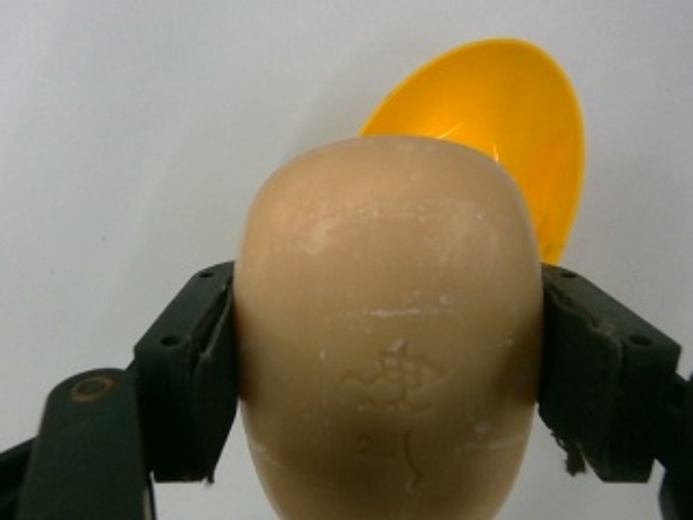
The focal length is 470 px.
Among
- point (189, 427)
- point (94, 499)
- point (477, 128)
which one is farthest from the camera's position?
point (477, 128)

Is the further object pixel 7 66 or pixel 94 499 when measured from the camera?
pixel 7 66

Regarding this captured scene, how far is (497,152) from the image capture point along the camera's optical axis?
0.553 ft

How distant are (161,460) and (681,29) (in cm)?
25.3

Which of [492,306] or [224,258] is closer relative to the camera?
[492,306]

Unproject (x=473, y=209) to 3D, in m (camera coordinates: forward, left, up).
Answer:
(0.078, -0.021, 0.008)

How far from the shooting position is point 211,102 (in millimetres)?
217

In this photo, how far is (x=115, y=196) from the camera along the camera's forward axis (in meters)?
0.22

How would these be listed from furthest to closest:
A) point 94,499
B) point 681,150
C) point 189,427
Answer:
1. point 681,150
2. point 189,427
3. point 94,499

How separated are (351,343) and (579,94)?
186mm

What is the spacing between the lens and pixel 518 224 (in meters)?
0.08

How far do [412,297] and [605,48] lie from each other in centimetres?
19.3

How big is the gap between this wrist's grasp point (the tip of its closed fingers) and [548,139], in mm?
88

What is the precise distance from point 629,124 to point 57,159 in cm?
26.1

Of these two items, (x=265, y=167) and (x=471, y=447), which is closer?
(x=471, y=447)

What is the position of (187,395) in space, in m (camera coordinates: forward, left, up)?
(0.069, 0.023, -0.020)

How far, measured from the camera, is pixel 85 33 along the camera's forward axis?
0.22 m

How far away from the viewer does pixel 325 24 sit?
0.21 meters

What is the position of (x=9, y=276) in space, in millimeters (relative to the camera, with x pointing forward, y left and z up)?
(223, 161, -8)

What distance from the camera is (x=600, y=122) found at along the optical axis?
0.672 ft

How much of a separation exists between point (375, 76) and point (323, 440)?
17.5cm

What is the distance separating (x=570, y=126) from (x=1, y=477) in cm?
16.6

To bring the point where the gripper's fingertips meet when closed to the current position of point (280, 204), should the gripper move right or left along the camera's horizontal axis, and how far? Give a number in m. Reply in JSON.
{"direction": "left", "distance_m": 0.021}

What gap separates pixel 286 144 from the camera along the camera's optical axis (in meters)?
0.21

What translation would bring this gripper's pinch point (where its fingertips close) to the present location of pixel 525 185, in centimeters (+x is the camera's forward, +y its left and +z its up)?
(5.2, -5.4, 3.4)

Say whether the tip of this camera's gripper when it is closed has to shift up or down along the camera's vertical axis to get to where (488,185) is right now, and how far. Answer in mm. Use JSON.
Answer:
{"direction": "up", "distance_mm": 21}

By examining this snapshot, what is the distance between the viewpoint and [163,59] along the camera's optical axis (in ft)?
0.71
